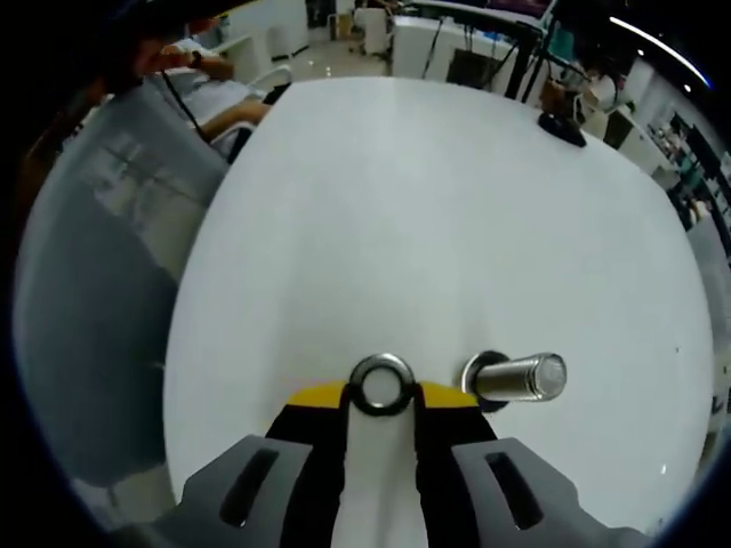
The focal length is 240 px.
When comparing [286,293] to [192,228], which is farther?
[192,228]

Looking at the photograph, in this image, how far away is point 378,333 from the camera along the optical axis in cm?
13.6

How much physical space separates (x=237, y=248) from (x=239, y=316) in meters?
0.054

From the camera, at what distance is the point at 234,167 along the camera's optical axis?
200 millimetres

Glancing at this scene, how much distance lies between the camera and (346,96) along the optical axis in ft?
0.871

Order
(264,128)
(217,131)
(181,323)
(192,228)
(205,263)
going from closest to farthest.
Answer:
(181,323)
(205,263)
(192,228)
(264,128)
(217,131)

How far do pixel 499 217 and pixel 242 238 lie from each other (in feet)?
0.668

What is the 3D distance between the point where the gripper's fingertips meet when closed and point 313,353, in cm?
4.4

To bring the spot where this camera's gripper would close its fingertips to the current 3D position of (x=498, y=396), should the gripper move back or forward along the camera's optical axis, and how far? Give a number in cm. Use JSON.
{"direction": "back", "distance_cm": 3.6}

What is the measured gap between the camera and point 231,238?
6.40 inches

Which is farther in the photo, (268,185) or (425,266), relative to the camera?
(268,185)

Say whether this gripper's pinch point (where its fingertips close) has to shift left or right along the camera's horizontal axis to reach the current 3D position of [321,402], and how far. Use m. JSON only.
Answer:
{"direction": "left", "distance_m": 0.024}

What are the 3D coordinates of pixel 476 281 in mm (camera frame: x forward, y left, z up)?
(151, -67, -2)

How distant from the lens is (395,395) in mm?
122

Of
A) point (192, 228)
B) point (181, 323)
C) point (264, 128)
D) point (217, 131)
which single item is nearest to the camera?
point (181, 323)

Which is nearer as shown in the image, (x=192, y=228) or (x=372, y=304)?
(x=372, y=304)

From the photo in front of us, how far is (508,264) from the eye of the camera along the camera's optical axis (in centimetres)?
15.7

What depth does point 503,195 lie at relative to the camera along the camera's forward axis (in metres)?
0.187

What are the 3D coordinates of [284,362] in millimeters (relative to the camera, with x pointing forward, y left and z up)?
(127, 52, -49)

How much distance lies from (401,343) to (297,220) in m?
0.113

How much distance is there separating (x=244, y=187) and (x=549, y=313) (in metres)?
0.271

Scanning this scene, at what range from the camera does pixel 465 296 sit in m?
0.146

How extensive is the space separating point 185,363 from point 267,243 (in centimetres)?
10.7

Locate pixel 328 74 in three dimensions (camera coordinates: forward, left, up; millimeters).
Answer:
(1979, 531, 2310)

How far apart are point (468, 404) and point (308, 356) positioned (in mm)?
89

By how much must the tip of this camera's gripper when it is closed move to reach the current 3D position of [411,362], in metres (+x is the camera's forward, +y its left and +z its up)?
(0.003, -0.016, 0.015)

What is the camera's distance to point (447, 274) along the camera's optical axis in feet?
0.500
